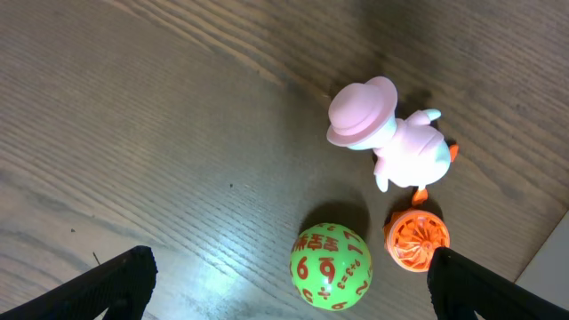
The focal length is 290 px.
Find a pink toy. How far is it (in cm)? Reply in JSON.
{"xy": [415, 156], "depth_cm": 22.2}
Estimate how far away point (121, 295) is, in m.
0.080
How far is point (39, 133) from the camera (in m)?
0.274
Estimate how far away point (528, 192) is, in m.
0.264
